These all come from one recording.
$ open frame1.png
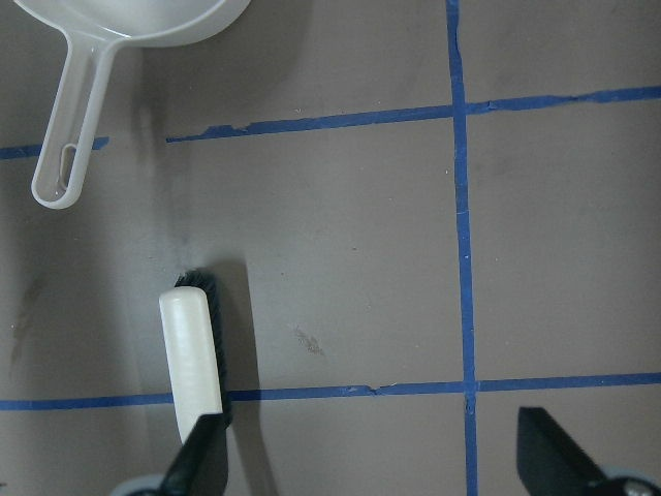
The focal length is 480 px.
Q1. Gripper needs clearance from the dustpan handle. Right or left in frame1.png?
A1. Right.

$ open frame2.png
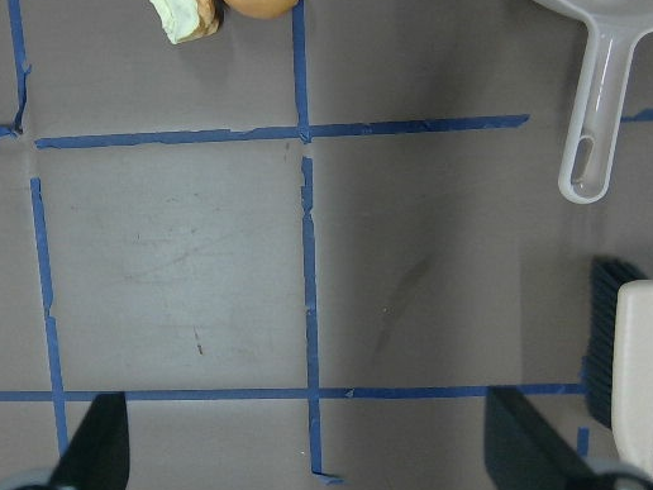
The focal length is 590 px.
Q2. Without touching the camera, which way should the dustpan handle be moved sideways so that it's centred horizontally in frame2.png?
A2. Left.

